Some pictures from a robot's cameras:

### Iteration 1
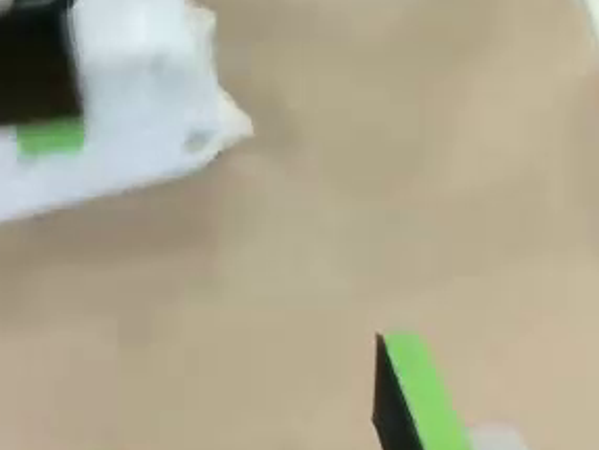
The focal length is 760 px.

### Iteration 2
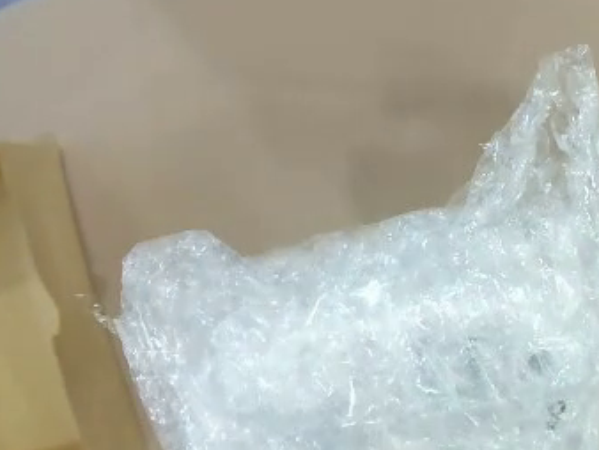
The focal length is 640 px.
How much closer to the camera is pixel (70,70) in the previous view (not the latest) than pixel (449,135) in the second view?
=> 29.3 cm
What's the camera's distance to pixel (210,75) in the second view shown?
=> 46.0 cm
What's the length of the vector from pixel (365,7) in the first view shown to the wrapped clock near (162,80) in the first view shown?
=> 34.3 cm
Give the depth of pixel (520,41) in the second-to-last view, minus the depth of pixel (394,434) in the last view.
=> 42.9 cm
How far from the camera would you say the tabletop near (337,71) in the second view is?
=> 44.3 cm
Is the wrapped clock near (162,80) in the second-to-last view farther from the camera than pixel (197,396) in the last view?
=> Yes
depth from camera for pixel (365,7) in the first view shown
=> 53.3 cm
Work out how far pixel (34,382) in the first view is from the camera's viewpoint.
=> 44.9 cm
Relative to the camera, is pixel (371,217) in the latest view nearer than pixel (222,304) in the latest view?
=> No
